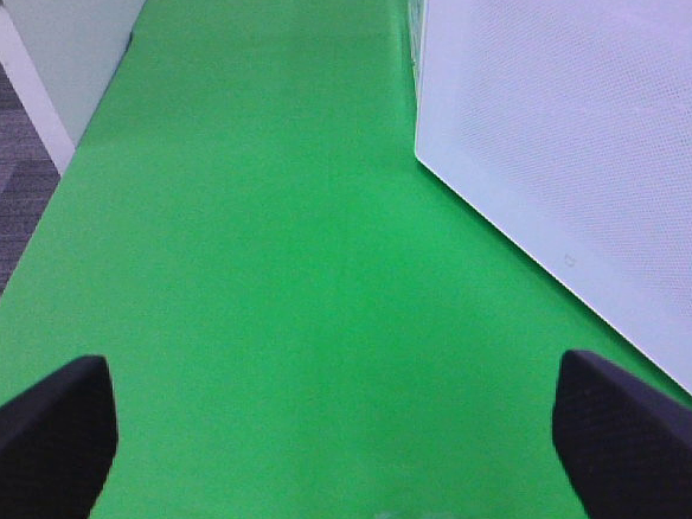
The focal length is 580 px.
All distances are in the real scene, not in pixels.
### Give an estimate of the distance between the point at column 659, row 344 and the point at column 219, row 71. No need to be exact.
496 mm.

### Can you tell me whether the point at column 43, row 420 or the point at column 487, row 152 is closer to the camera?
The point at column 43, row 420.

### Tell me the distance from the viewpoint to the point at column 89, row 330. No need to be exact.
429 mm.

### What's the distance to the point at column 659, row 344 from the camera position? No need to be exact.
377 mm.

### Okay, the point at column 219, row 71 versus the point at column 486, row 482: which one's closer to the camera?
The point at column 486, row 482.

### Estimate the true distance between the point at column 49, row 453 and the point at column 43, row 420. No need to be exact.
6 mm.

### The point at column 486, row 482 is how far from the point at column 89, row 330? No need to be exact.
292 mm.

